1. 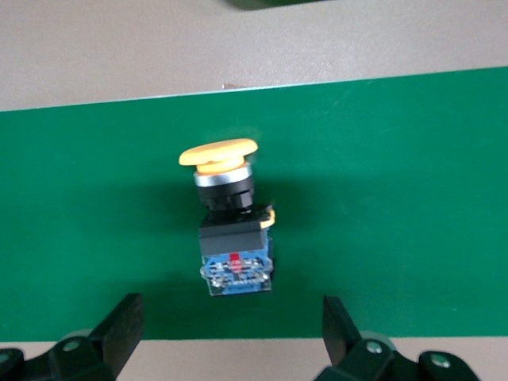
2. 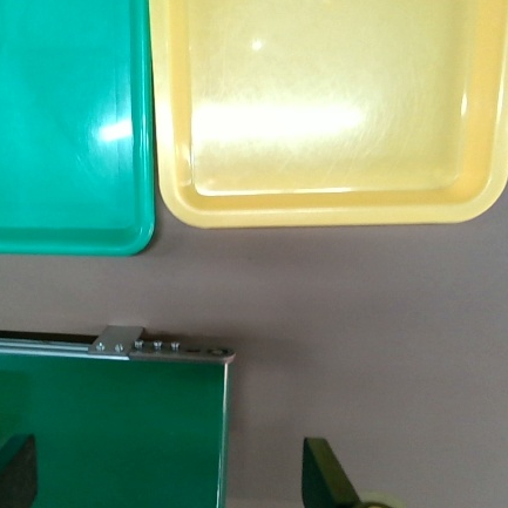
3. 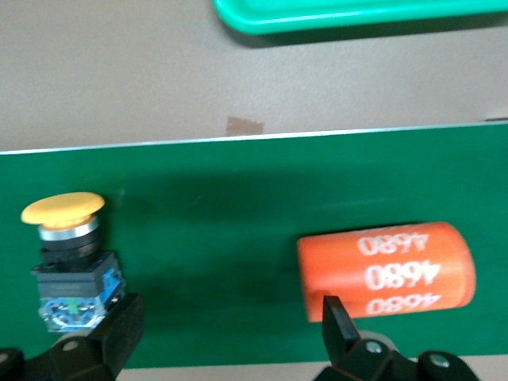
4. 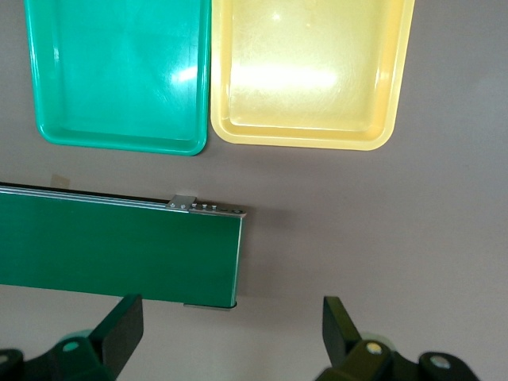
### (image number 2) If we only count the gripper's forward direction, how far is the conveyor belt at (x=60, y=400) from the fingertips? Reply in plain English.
Depth-wise, along the approach, the conveyor belt at (x=60, y=400) lies in front of the fingers by 7.8 inches.

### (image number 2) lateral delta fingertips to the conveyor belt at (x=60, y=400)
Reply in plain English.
The horizontal offset in the image from the tool tip to the conveyor belt at (x=60, y=400) is 4.1 inches to the left.

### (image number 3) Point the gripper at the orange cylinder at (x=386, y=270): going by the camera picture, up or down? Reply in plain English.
Aiming the end effector at the orange cylinder at (x=386, y=270) requires, in the camera image, a move up.

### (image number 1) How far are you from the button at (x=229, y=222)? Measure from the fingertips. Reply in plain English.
The straight-line distance between the gripper tips and the button at (x=229, y=222) is 1.9 inches.

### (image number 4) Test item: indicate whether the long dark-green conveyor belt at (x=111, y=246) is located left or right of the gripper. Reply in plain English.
Relative to the gripper, the long dark-green conveyor belt at (x=111, y=246) is on the left.

